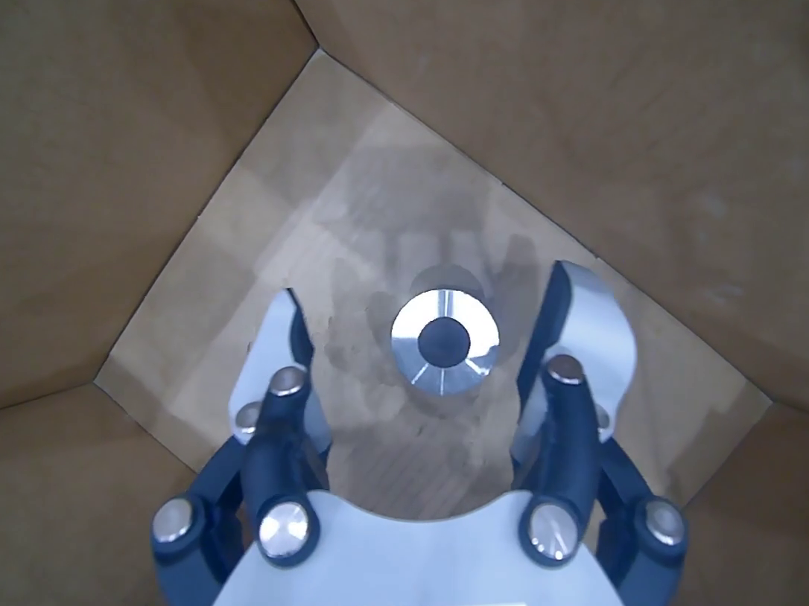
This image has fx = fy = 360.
Input: Am I right that the upright metal cylinder at [443, 342] is wider than 6 centimeters? (yes/no)
Output: no
